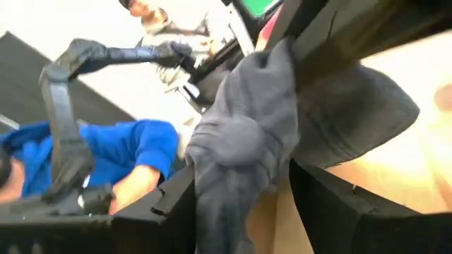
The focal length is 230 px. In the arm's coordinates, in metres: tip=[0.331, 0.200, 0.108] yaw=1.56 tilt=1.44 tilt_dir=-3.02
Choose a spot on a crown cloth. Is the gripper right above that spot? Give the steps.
Crown cloth: at (233, 176)
Going straight down, the gripper lands at: (250, 166)
Gap right in the picture ≈ 0.005 m, after correcting for the viewing angle (in raw pixels, the point is left of the landing spot)
Gap up in the picture ≈ -0.023 m
Picture right, in the arm's axes = (cos(yaw), sin(yaw)) = (cos(1.56), sin(1.56)) = (0.011, 1.000)
Picture up, in the arm's axes = (-sin(yaw), cos(yaw)) = (-1.000, 0.011)
Move = gap right * picture right + gap up * picture up = 0.005 * (0.011, 1.000) + (-0.023) * (-1.000, 0.011) = (0.023, 0.005) m
Target = tip + move = (0.331, 0.200) + (0.023, 0.005) = (0.354, 0.205) m
Distance to move = sqrt(0.023^2 + 0.005^2) = 0.024 m
Lined up (within 0.02 m)? 0.024 >= 0.02, so no
